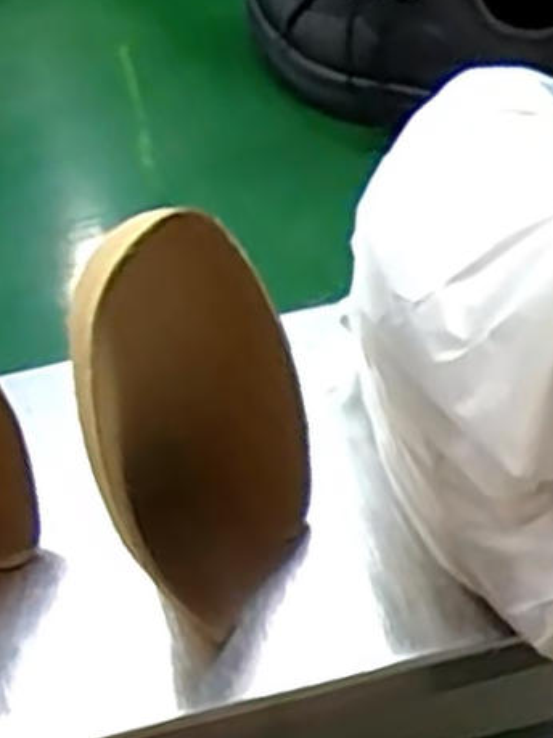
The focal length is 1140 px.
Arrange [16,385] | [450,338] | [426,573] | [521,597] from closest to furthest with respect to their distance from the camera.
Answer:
[450,338] < [521,597] < [426,573] < [16,385]

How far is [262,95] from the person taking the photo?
0.850 meters

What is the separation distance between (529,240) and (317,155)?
1.331ft

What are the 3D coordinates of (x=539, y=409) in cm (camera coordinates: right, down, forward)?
(9.1, 1.4, 39.4)

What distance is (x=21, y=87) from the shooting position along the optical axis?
0.855 metres

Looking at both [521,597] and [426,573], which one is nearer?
[521,597]

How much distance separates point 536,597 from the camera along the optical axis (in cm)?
46.1

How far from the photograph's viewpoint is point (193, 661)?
1.706 feet

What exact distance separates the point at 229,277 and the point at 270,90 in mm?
410

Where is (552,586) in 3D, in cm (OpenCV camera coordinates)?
(11.1, 8.7, 44.9)

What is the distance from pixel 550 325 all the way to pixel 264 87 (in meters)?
0.519

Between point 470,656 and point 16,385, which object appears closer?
point 470,656

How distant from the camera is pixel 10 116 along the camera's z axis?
32.93 inches

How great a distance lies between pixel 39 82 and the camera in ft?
2.804

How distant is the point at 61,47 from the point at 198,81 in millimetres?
116

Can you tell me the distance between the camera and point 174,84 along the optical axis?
2.768 feet

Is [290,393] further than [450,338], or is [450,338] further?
[290,393]

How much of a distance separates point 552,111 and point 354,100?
306mm

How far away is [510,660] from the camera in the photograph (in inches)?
20.35

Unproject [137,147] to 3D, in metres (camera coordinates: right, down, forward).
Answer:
(-0.095, -0.150, 0.798)

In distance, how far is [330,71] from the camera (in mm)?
798

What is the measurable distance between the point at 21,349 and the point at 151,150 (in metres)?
0.208

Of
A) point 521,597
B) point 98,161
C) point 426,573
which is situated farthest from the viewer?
point 98,161
